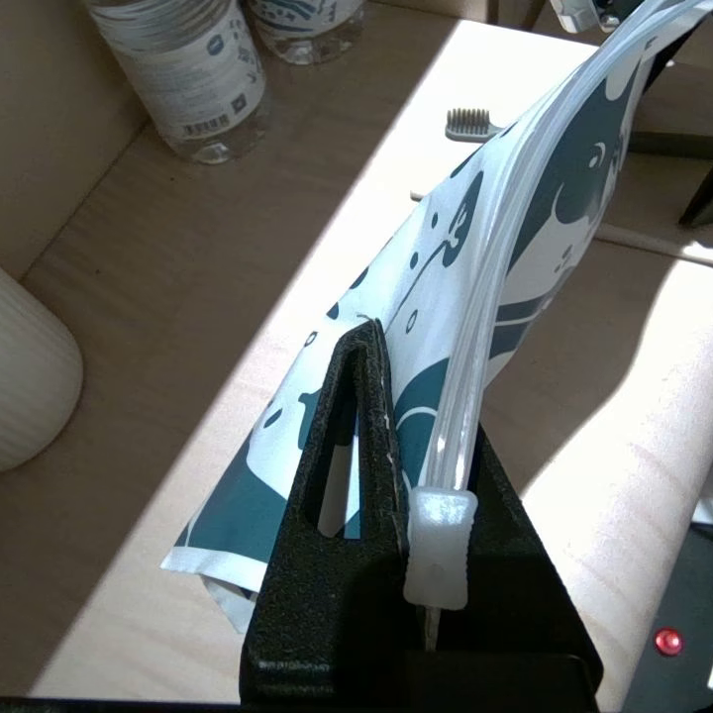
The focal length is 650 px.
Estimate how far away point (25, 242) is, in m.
0.367
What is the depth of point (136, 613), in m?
0.277
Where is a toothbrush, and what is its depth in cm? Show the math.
Location: (467, 127)
Edge pixels: (446, 125), (494, 125)
Span in pixels = 494 - 446 = 48 px
Actual span ≈ 2.6 cm
Distance = focal length * actual span / span in pixels = 650 * 2.6 / 48 = 35.2 cm
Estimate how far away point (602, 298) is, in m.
0.297
